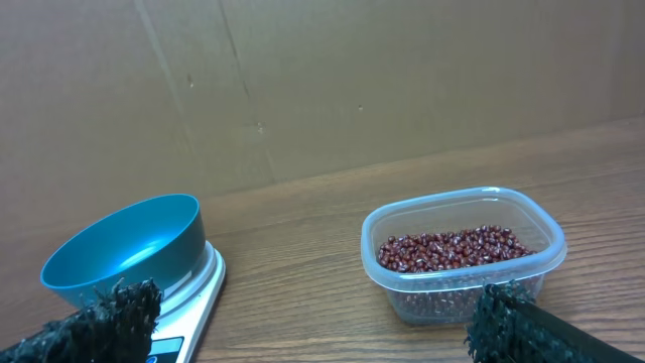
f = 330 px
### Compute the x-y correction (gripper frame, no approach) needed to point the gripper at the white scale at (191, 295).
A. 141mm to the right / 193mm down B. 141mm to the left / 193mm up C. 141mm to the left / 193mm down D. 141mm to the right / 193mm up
C

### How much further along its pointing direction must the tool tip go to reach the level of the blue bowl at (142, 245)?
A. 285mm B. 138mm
A

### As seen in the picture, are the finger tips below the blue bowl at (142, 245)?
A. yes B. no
A

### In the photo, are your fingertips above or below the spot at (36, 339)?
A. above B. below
A

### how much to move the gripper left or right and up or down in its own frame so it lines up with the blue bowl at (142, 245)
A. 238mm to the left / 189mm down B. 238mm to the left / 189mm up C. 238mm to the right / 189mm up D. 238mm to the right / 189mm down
A

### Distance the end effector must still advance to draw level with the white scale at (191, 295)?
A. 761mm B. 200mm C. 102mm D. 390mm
B

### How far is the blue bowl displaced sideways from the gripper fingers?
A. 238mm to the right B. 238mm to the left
B

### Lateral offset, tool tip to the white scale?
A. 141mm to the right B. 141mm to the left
B

